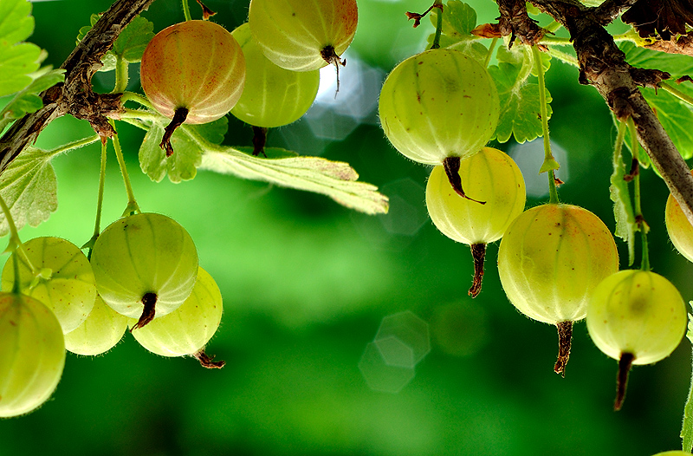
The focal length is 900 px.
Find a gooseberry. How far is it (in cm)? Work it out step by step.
Position in the image: (555, 266)
Endpoints: (555, 370), (560, 204)
Apparent size = sqrt((560 - 555)**2 + (370 - 204)**2) = 166 px
True size ~ 2.2 cm
Distance = focal length * true size / apparent size = 900 * 2.2 / 166 = 11.9 cm
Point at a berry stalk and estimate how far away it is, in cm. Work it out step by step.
Position in the image: (544, 127)
Endpoints: (535, 46), (556, 204)
Apparent size = sqrt((556 - 535)**2 + (204 - 46)**2) = 159 px
True size ~ 2.3 cm
Distance = focal length * true size / apparent size = 900 * 2.3 / 159 = 13.0 cm
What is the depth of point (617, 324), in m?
0.099
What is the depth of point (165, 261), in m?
0.119
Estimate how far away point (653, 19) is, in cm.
12.0
